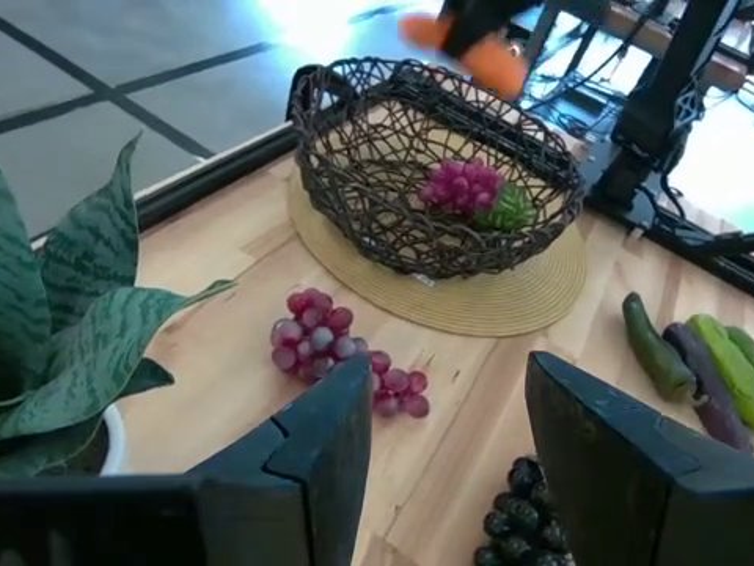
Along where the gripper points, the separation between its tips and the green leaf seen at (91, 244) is 4.5 inches.
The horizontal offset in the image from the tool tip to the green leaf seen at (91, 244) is 5.7 inches left.
